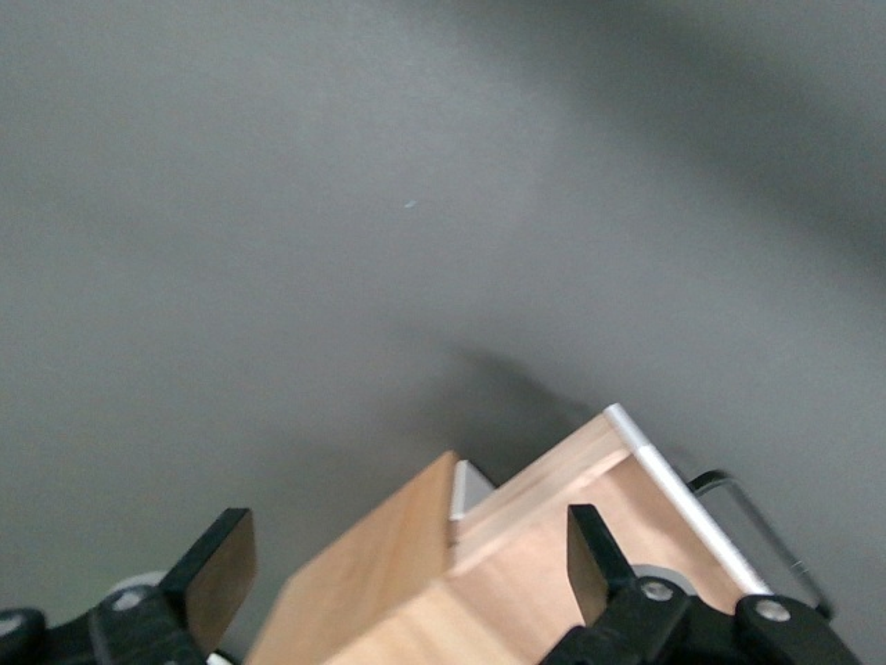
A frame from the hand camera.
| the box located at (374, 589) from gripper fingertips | 30.0 centimeters. |
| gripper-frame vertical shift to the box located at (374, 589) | Down: 16.0 centimeters. |
